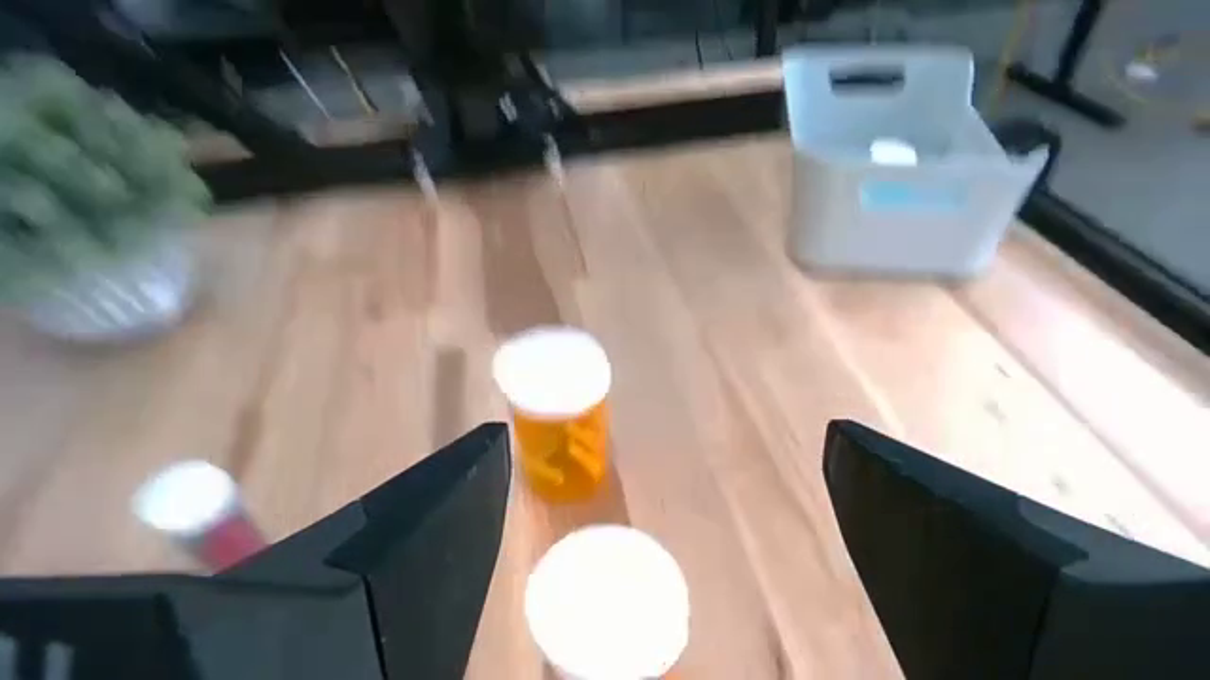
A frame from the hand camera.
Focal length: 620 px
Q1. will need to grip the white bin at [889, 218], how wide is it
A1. About 13.1 cm

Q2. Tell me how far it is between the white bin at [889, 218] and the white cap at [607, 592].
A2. About 28.4 cm

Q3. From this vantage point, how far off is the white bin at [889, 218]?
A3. About 35.9 cm

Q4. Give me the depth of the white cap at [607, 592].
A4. About 17.4 cm

